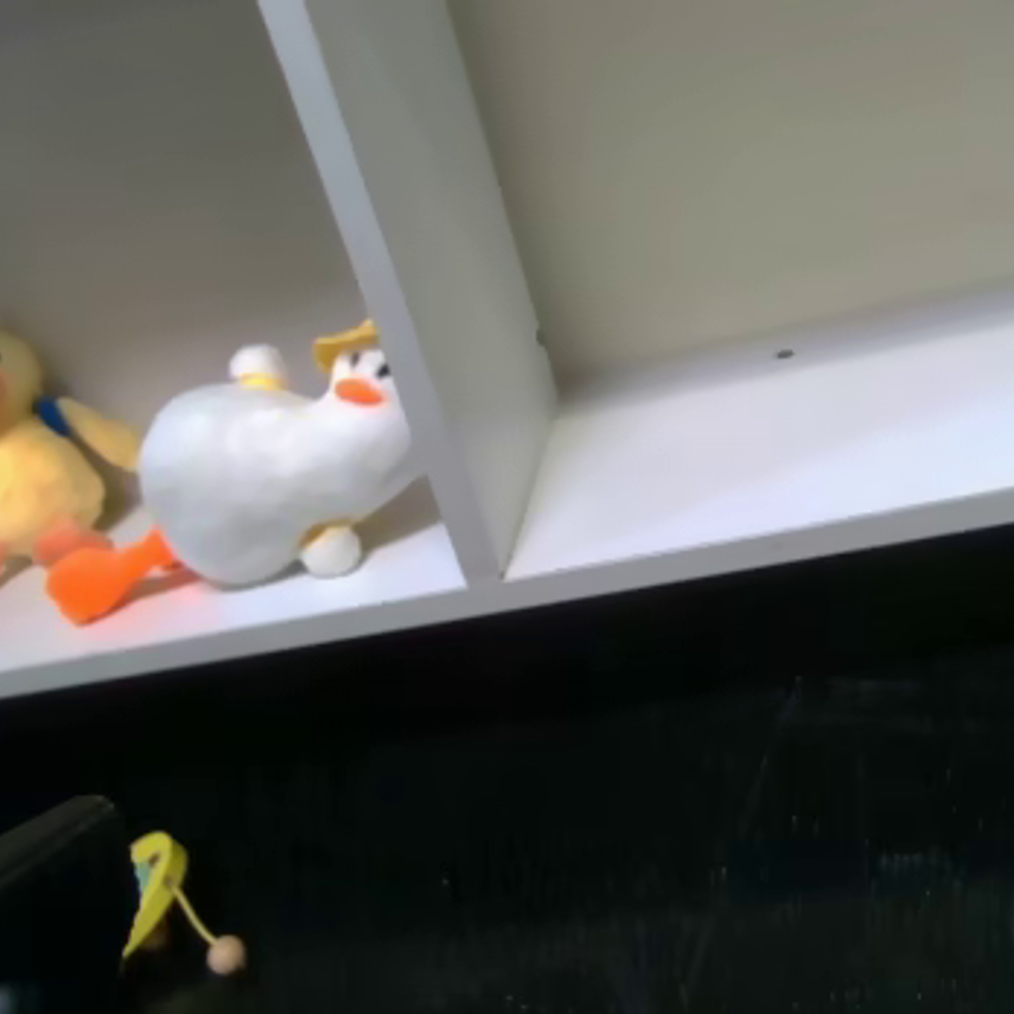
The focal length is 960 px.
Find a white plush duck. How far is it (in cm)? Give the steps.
Pixel: (272, 467)
Edge pixels: (203, 390), (245, 583)
Size in pixels = sqrt((245 - 203)^2 + (583 - 390)^2) = 198 px
Real size ≈ 7.4 cm
Depth = focal length * real size / size in pixels = 960 * 7.4 / 198 = 35.9 cm
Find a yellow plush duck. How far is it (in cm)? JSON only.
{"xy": [18, 476], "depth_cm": 43.1}
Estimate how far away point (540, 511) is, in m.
0.359
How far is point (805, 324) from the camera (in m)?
0.466
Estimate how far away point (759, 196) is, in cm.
43.8
